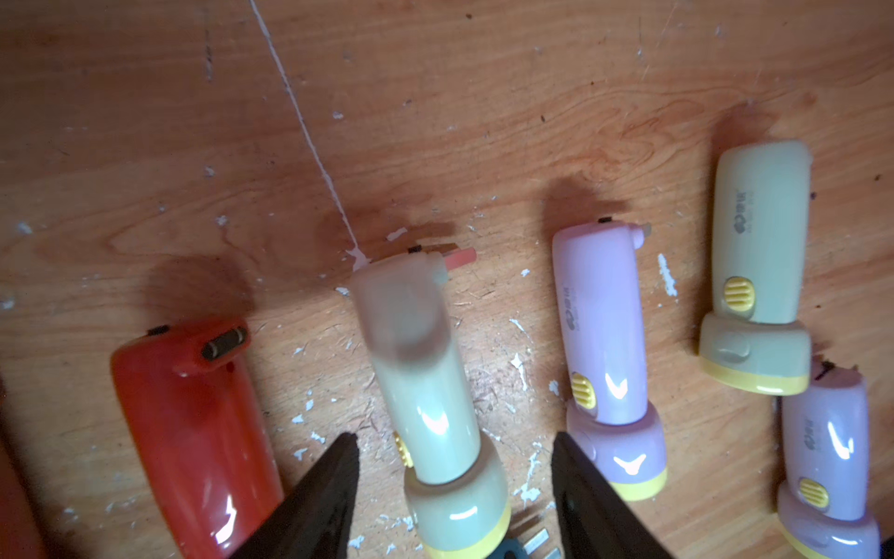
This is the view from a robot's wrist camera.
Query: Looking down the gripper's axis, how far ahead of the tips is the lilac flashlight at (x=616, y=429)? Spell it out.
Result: four centimetres
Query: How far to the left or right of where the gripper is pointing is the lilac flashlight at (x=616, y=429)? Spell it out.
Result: right eight centimetres
